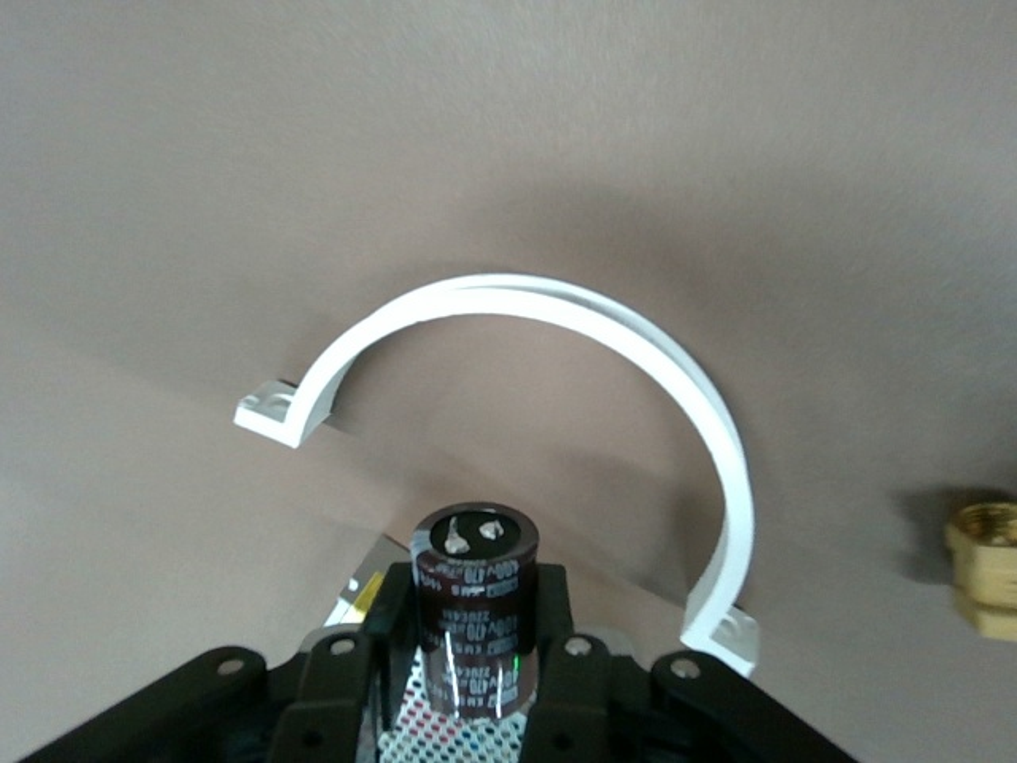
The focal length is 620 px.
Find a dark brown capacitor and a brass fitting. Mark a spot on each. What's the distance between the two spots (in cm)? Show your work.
Dark brown capacitor: pixel (479, 557), depth ≈ 14.6 cm
Brass fitting: pixel (986, 563), depth ≈ 17.6 cm
Difference in the image plane ≈ 14.5 cm
Depth difference = 17.6 - 14.6 = 3.0 cm
Distance = sqrt(difference in the image plane^2 + depth difference^2) = sqrt(14.5^2 + 3.0^2) = 14.8 cm
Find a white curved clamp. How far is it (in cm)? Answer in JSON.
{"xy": [541, 310], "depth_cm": 17.5}
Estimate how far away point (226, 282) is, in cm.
22.2
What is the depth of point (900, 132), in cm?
15.9
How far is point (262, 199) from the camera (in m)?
0.206
